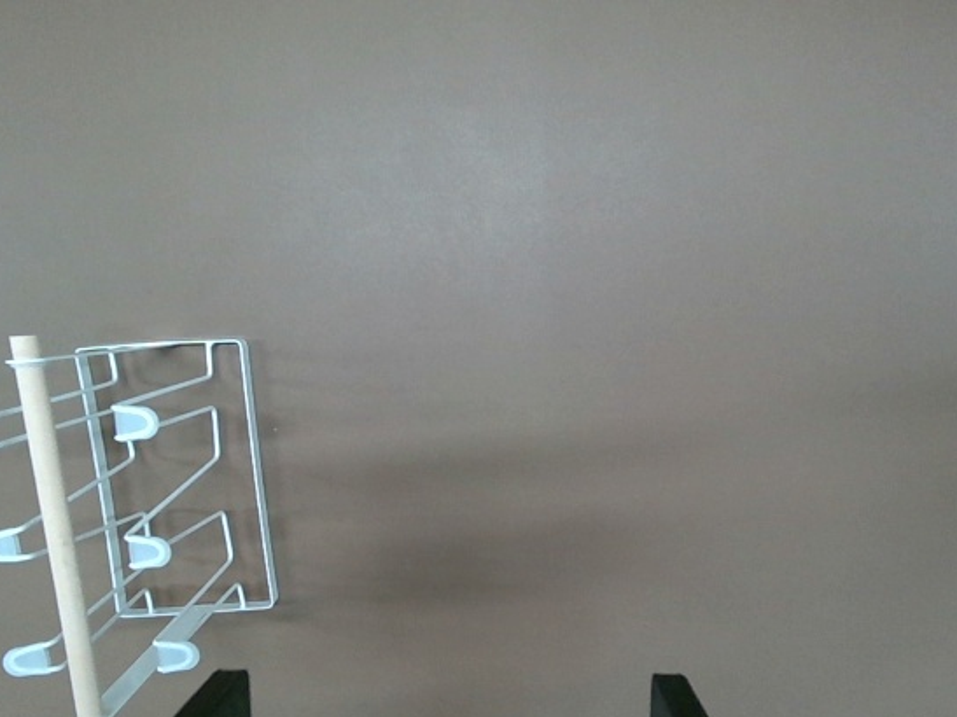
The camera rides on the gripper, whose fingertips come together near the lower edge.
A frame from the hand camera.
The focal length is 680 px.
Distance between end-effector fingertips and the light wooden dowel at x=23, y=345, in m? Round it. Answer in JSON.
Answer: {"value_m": 0.34}
